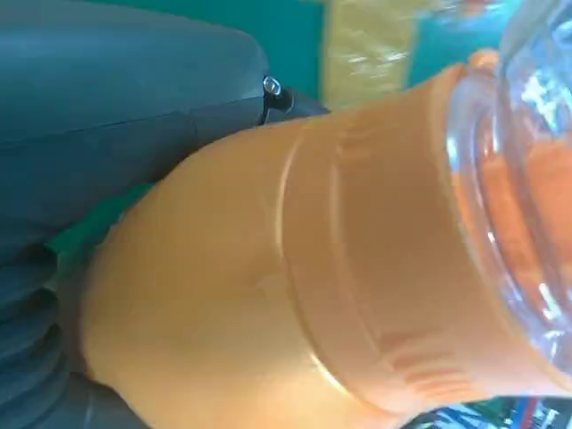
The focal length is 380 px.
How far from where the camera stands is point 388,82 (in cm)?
38.6

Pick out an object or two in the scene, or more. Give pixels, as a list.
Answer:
- bottle [298, 296]

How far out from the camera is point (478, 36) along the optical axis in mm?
479

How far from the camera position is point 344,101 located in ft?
1.172

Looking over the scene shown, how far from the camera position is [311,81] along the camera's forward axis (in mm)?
331
